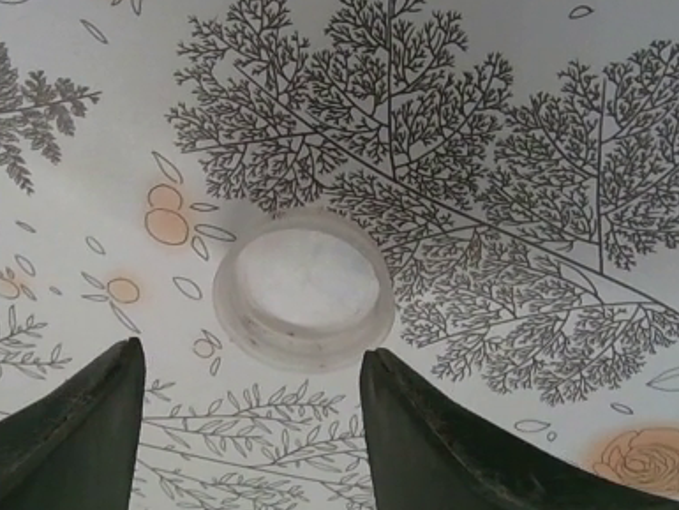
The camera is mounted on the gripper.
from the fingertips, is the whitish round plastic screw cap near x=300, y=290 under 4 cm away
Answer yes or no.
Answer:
yes
